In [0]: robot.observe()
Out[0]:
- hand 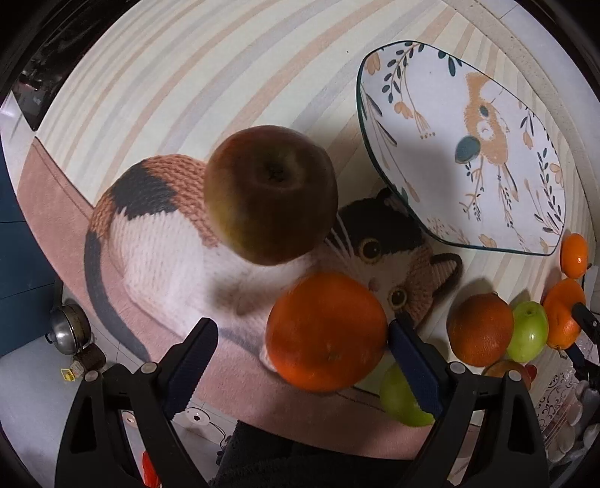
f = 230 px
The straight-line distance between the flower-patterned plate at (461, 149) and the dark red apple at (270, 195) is 15cm.
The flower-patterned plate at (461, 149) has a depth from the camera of 13cm.
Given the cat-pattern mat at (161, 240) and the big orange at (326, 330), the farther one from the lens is the cat-pattern mat.
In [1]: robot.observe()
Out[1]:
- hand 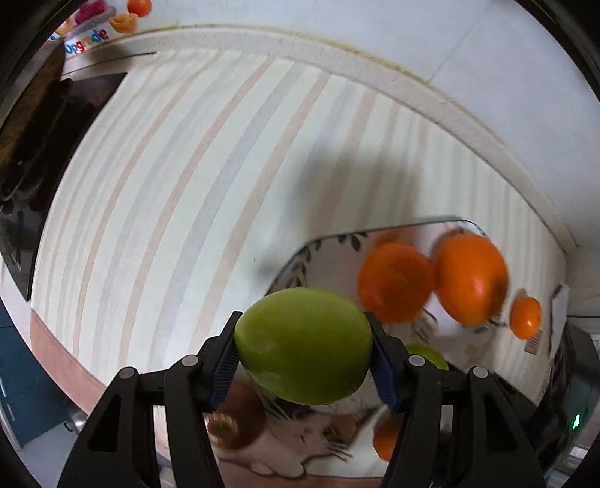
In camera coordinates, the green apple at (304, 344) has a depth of 8cm.
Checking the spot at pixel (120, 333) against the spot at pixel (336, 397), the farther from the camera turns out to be the spot at pixel (120, 333).
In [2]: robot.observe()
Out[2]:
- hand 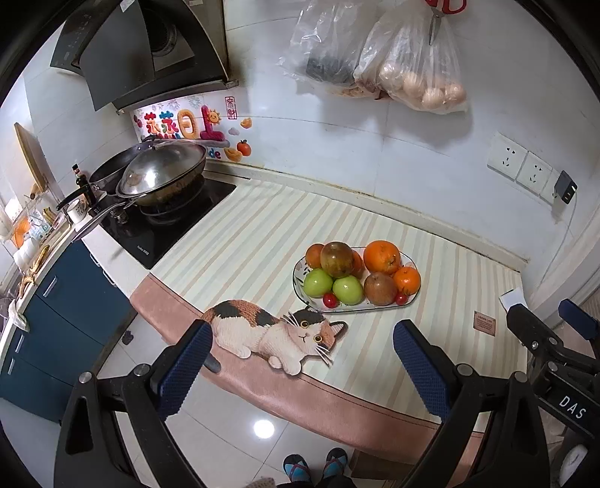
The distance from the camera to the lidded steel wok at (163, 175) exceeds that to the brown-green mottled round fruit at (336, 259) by 12cm.
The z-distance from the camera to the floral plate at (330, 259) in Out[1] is 19cm.
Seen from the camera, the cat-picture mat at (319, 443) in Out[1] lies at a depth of 18cm.
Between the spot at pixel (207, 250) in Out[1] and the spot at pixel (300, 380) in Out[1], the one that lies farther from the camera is the spot at pixel (207, 250) in Out[1].
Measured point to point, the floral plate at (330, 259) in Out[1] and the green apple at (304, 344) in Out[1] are 11cm apart.
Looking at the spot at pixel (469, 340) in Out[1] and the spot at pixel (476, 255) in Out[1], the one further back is the spot at pixel (469, 340) in Out[1].
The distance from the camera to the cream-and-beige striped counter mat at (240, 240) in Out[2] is 58cm.
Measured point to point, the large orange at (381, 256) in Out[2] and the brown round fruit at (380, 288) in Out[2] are 7cm apart.
